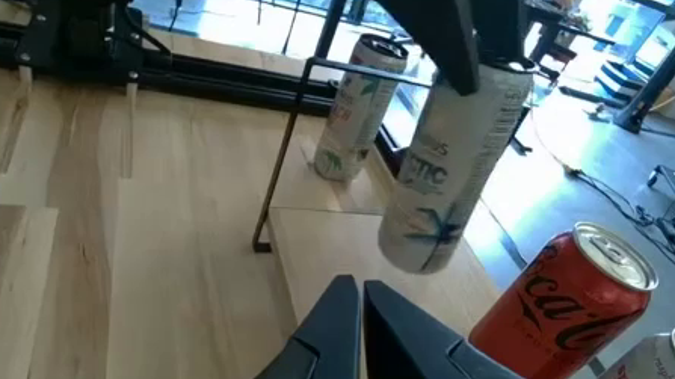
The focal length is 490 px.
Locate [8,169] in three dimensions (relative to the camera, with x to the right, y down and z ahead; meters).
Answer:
(-0.283, -0.017, 0.411)

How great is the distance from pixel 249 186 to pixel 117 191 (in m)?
0.130

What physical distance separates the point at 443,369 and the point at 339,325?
0.76 inches

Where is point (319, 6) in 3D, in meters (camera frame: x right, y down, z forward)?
(-0.135, -1.310, 3.584)

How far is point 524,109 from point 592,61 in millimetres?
5001

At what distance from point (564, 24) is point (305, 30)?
5.363ft

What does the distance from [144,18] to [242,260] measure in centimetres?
43.7

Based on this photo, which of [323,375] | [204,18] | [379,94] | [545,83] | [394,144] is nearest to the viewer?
[323,375]

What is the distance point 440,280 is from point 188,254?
0.707 feet

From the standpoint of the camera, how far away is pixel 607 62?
467.2 cm

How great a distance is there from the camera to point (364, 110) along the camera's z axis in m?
0.512

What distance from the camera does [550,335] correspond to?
29.2cm

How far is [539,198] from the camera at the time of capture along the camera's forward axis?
2.735 metres

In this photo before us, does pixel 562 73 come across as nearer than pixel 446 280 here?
No

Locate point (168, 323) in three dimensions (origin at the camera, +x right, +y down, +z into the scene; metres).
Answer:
(-0.123, 0.097, 0.346)

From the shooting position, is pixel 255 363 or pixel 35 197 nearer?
pixel 255 363

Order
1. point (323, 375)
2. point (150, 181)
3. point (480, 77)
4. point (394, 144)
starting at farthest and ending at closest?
point (394, 144) → point (150, 181) → point (480, 77) → point (323, 375)

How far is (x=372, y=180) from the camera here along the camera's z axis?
0.599 metres

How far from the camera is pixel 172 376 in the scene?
316 millimetres

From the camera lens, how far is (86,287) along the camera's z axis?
347mm

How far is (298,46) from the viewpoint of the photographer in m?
3.206

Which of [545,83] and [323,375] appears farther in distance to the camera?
[545,83]

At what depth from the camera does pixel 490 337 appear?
1.088 ft
